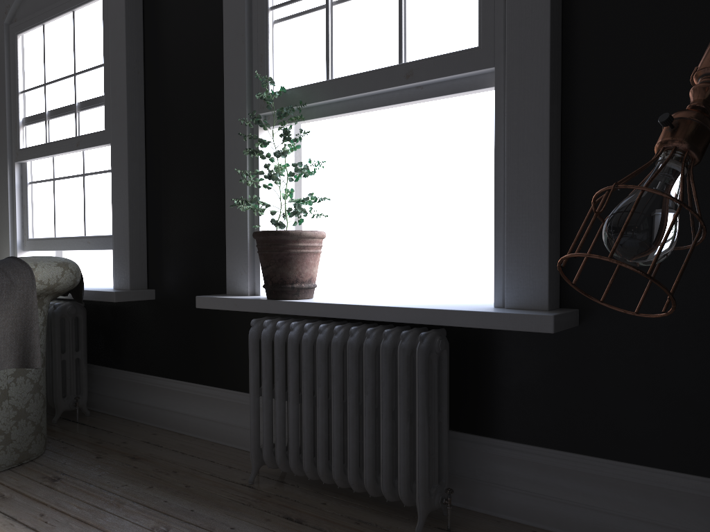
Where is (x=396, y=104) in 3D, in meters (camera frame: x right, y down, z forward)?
(0.19, -0.81, 2.88)

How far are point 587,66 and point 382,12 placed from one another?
3.27 feet

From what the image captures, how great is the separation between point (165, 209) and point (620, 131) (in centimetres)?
280

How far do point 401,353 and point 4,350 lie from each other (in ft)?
6.50

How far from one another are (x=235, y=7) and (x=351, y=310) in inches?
72.9

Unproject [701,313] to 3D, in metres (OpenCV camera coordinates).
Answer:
(1.24, 0.13, 2.20)

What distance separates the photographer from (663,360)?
2.28 m

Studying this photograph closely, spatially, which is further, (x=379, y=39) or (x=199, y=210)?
(x=199, y=210)

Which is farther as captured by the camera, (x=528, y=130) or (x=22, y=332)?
(x=22, y=332)

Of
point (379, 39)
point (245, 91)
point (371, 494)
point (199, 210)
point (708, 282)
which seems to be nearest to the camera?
point (708, 282)

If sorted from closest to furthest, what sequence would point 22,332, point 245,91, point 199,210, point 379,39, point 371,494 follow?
point 371,494 → point 379,39 → point 22,332 → point 245,91 → point 199,210

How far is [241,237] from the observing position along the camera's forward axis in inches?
134

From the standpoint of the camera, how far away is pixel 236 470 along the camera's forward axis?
10.7 feet

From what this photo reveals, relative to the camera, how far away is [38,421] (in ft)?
11.3

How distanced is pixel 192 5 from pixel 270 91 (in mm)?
1009

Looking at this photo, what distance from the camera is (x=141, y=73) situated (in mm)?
4075

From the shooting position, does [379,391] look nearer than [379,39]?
Yes

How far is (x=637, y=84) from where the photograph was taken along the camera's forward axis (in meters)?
2.30

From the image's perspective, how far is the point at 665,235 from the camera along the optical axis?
87cm

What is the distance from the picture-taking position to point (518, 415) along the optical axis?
2.62 meters

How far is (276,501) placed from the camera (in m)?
2.83

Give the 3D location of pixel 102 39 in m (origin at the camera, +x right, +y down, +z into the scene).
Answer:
(-1.73, -1.64, 4.23)

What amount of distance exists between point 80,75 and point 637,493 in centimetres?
432
